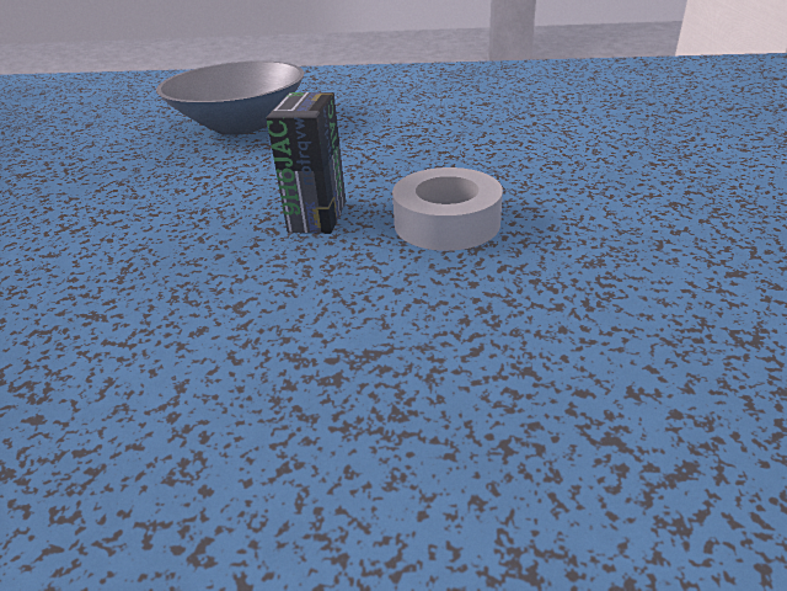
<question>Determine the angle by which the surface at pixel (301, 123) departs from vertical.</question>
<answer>1°</answer>
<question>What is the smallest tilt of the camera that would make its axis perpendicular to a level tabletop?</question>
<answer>54°</answer>
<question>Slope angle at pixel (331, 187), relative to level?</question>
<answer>89°</answer>
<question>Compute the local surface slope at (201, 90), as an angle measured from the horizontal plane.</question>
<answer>47°</answer>
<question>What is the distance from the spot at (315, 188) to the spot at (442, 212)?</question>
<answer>64 millimetres</answer>
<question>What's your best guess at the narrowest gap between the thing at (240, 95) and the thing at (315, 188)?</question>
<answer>99 millimetres</answer>
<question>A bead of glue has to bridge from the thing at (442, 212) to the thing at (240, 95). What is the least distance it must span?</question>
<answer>144 millimetres</answer>
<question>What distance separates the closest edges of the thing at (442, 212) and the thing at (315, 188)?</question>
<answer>31 millimetres</answer>
